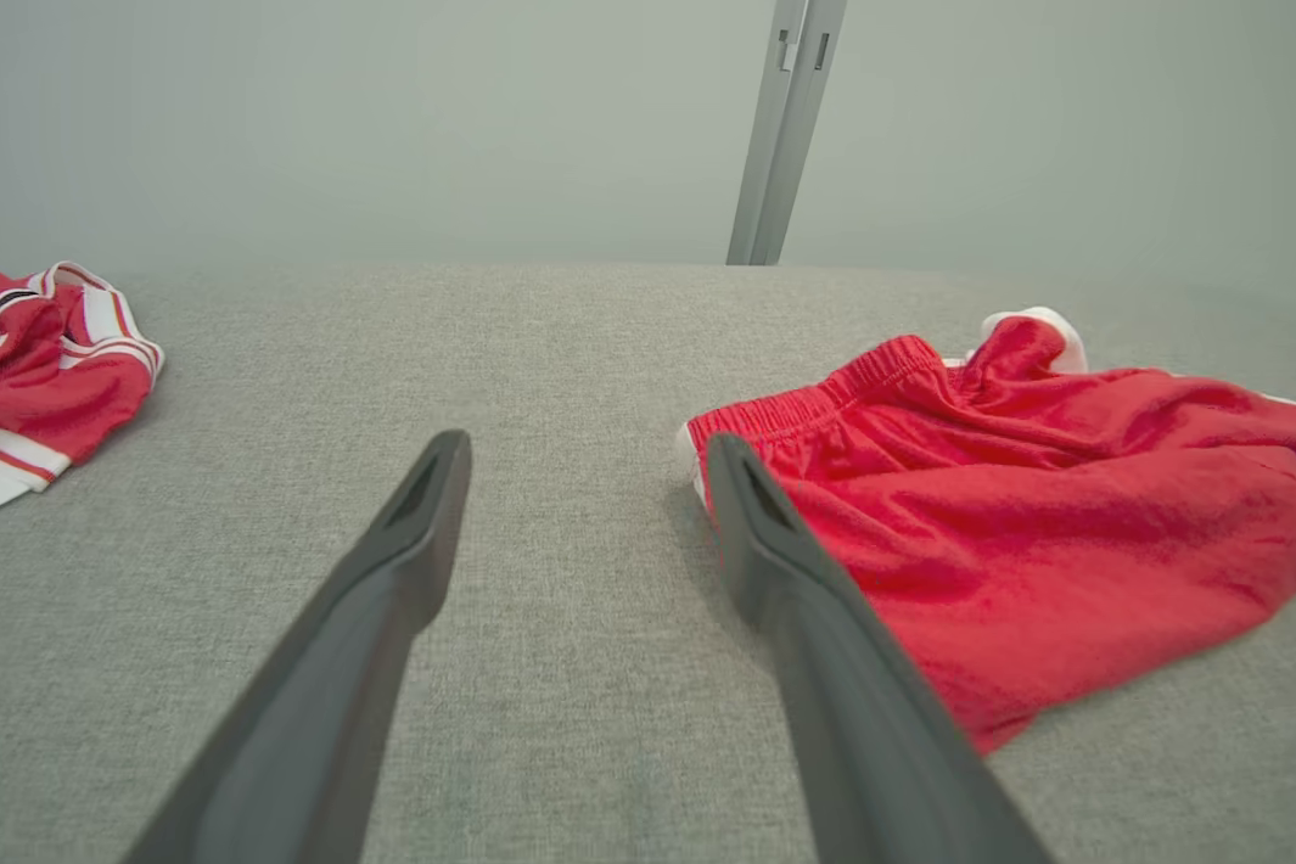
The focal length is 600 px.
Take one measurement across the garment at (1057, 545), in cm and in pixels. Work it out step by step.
True size ≈ 13.4 cm
Edges: (979, 347), (1113, 684)
Size in the image = √((1113 - 979)² + (684 - 347)²) = 363 px
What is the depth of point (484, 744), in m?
0.166
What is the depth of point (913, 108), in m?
0.656
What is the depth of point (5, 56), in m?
0.574
